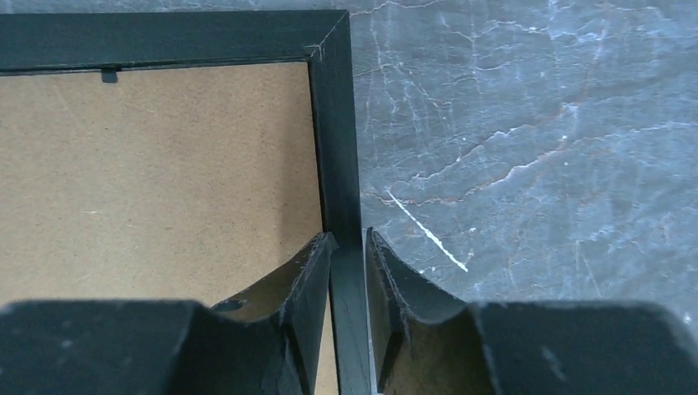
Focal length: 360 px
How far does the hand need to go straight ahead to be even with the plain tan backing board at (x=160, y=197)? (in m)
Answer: 0.005 m
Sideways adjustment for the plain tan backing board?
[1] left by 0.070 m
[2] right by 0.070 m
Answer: [1] left by 0.070 m
